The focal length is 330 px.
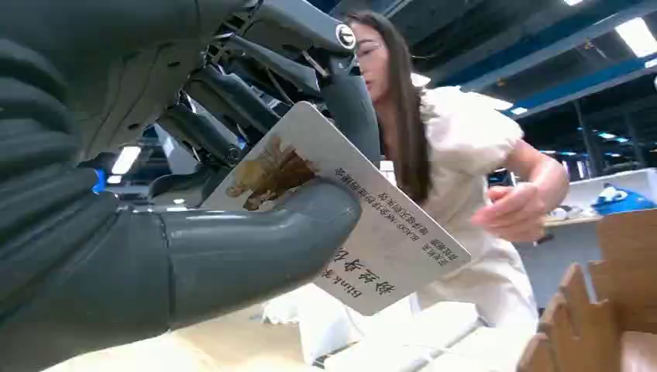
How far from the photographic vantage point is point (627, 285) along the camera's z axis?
0.162m
